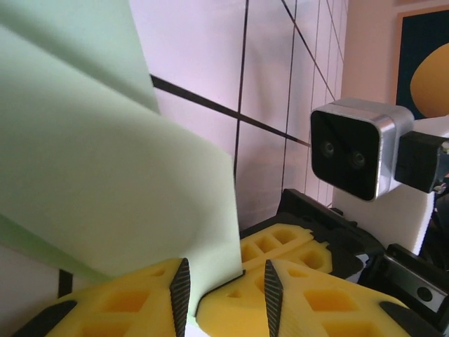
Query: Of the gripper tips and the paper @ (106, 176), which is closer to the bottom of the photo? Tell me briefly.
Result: The gripper tips are nearer the bottom of the photo than the paper @ (106, 176).
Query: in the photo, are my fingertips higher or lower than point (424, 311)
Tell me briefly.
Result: In the photo, the fingertips appear higher than point (424, 311).
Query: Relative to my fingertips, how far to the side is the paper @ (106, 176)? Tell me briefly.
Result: Taken left-right from the claw, the paper @ (106, 176) is located 1.4 in to the left.
